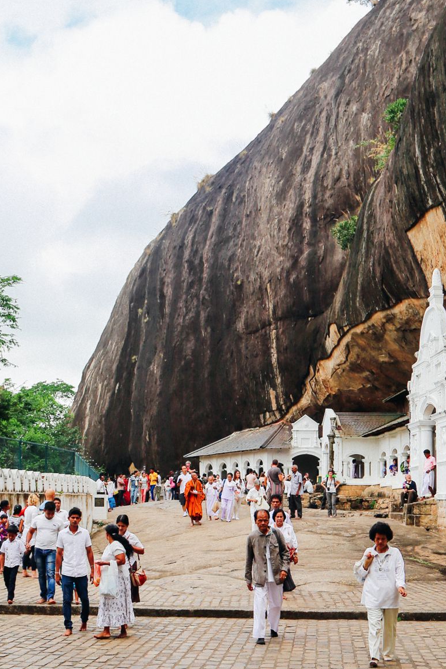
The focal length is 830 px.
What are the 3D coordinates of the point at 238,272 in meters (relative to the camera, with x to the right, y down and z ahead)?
(0.86, -3.34, 46.47)

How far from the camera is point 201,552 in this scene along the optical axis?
60.8ft

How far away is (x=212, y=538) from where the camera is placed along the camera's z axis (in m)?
20.6

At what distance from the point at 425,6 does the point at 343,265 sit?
11205 millimetres

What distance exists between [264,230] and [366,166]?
25.8 ft

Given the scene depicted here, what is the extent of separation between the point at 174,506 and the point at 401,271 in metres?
13.8

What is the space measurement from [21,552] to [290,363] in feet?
104

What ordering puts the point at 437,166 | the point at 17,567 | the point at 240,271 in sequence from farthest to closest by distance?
the point at 240,271
the point at 437,166
the point at 17,567

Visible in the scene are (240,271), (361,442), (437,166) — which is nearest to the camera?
(437,166)

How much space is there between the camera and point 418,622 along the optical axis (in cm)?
1068

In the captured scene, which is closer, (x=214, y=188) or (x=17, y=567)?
(x=17, y=567)

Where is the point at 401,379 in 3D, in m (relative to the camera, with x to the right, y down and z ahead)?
(7.77, 2.02, 36.17)

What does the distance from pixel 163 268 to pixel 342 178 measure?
16.9 m

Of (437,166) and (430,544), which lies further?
(437,166)

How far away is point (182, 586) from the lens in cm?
1397

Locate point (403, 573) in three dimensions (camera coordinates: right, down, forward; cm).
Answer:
(179, 237, 801)

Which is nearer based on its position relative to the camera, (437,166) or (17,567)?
(17,567)

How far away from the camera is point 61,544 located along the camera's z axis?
383 inches

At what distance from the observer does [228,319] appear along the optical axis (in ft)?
155

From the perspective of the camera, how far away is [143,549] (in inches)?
392

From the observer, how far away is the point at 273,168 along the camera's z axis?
1803 inches

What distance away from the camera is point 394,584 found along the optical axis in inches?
311

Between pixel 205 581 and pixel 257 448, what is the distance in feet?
92.3
